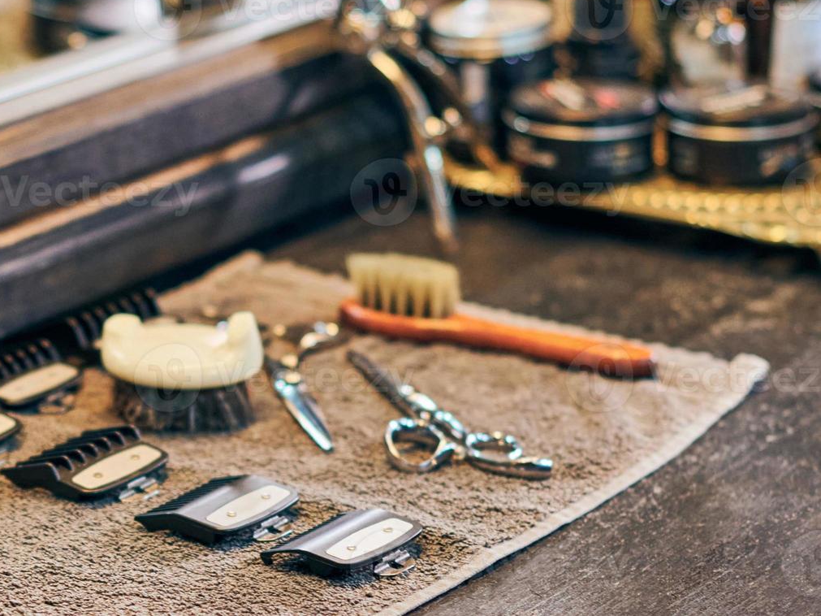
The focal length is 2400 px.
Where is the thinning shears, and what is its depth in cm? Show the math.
Position in the image: (442, 432)
Endpoints: (348, 358), (544, 478)
Size in pixels = sqrt((544 - 348)^2 + (478 - 358)^2) = 230 px
True size ≈ 10.5 cm
Depth = focal length * true size / size in pixels = 2400 * 10.5 / 230 = 109.6 cm
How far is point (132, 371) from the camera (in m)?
1.098
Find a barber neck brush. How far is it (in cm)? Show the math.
Position in the image: (442, 318)
Endpoints: (350, 278), (653, 374)
Size in pixels = sqrt((653 - 350)^2 + (374 - 278)^2) = 318 px
True size ≈ 15.9 cm
Depth = focal length * true size / size in pixels = 2400 * 15.9 / 318 = 120.0 cm
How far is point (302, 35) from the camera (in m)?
1.377
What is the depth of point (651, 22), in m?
1.439
